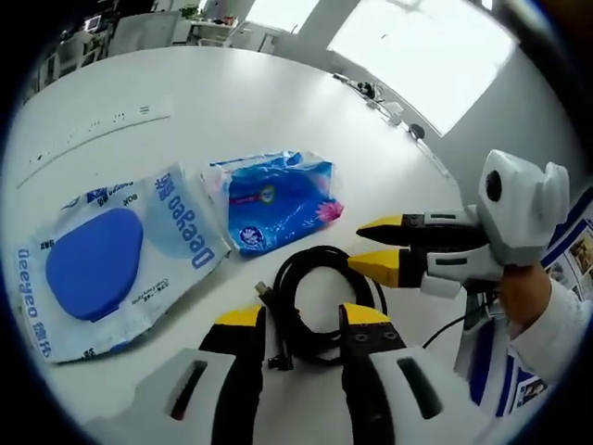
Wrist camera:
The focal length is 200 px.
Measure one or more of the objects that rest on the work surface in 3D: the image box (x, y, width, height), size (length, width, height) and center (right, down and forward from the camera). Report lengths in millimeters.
- blue tissue packet: [210, 152, 133, 103]; [129, 111, 45]; [-17, -40, 185] mm

